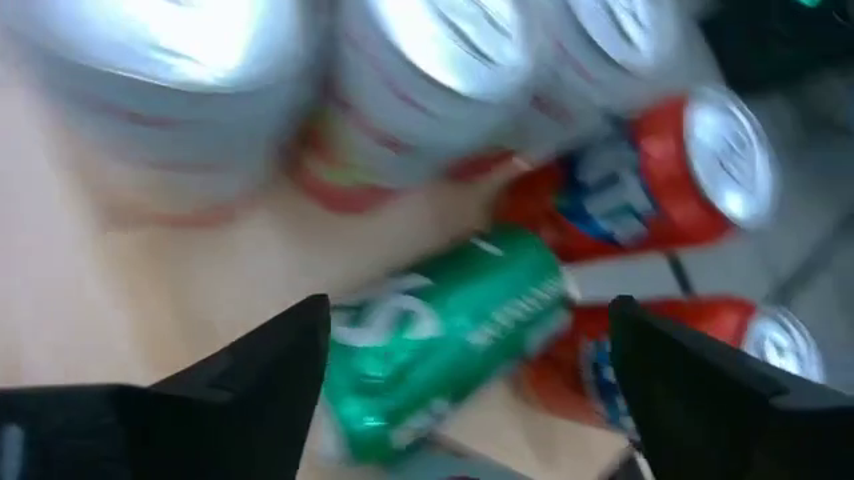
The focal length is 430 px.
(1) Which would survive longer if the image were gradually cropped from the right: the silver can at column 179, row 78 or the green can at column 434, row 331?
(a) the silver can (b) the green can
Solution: (a) the silver can
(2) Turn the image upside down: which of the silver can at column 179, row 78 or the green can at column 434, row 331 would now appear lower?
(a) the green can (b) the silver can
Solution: (b) the silver can
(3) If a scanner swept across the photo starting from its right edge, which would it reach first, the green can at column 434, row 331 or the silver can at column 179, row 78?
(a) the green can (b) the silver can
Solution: (a) the green can
